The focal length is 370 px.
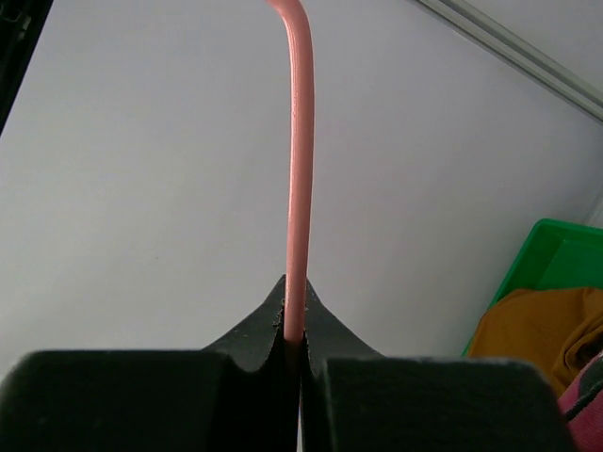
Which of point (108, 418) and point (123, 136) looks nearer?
point (108, 418)

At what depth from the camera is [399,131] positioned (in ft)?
2.04

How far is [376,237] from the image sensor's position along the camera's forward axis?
65.5 centimetres

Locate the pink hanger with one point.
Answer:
(300, 169)

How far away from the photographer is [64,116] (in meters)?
0.56

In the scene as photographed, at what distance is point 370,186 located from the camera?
637 mm

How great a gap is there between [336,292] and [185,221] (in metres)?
0.29

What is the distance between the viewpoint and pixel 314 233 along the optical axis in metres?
0.64

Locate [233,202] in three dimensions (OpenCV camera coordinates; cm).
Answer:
(-11.3, -4.4, 61.5)

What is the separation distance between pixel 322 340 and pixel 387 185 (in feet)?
1.91

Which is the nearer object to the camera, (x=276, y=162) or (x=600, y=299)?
(x=600, y=299)

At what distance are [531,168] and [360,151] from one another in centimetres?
32.3

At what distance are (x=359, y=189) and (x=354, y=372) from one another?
2.018 ft

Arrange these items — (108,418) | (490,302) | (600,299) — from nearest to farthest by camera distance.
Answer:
(108,418) → (600,299) → (490,302)

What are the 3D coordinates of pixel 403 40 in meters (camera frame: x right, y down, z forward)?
(0.166, -0.306, 0.594)

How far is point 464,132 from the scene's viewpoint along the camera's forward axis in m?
0.64

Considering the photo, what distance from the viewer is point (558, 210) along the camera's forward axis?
27.00 inches

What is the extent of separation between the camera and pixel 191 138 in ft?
1.93
